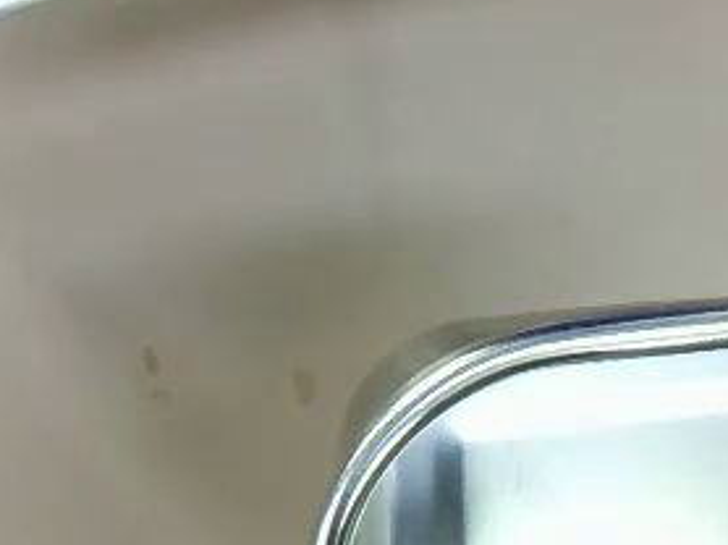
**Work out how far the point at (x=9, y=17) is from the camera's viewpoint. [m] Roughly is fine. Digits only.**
0.34

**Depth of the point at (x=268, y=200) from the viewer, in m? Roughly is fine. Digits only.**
0.36

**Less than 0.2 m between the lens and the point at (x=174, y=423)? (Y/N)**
N

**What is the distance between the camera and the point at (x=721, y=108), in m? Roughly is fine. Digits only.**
0.38

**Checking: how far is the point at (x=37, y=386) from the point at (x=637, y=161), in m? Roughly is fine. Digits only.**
0.25

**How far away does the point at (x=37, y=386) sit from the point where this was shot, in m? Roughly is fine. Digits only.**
0.35

